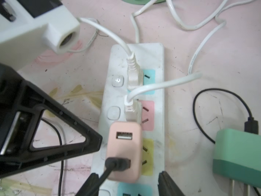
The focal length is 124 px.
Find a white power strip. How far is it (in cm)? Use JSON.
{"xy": [160, 114], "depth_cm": 14.1}
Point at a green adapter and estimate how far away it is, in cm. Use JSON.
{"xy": [243, 160], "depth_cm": 11.8}
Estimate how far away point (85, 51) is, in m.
0.227
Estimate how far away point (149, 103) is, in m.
0.147
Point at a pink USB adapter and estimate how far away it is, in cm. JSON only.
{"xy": [124, 151], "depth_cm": 9.0}
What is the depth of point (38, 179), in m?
0.165
